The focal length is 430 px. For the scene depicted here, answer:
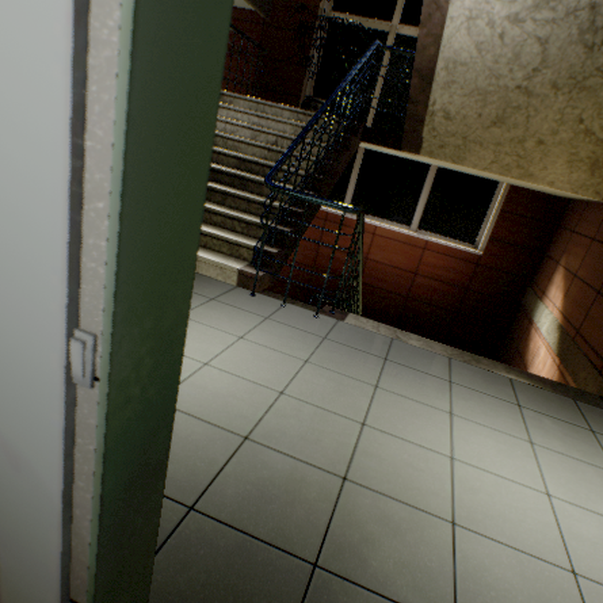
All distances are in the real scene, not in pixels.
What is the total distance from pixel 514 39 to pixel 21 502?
15.6 ft

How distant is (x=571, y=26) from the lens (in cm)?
368

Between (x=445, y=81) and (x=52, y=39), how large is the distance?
16.1 feet

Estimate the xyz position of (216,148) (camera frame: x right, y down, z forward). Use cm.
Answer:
(-103, -181, 540)

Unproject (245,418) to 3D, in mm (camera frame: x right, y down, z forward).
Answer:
(-286, 608, 2187)

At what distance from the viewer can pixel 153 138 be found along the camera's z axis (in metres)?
0.54

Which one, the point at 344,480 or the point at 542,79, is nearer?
the point at 344,480

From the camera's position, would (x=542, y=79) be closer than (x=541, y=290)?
Yes

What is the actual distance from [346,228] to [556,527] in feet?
23.6

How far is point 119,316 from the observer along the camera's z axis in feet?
1.88

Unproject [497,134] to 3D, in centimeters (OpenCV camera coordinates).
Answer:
(219, -183, 500)

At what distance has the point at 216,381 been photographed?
2.45 meters

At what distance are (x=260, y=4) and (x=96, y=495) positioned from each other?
8.90m

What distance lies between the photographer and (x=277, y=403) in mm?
2385

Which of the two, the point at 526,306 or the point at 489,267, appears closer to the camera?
the point at 526,306

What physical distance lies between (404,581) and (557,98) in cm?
456

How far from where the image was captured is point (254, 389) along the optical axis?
8.08 ft

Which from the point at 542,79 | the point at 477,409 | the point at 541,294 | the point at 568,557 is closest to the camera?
the point at 568,557

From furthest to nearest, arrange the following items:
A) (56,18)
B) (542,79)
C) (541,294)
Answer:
1. (541,294)
2. (542,79)
3. (56,18)

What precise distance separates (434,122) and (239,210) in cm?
248

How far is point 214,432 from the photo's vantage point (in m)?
2.02

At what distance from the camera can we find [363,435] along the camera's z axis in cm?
228

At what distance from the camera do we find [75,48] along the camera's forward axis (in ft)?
1.52
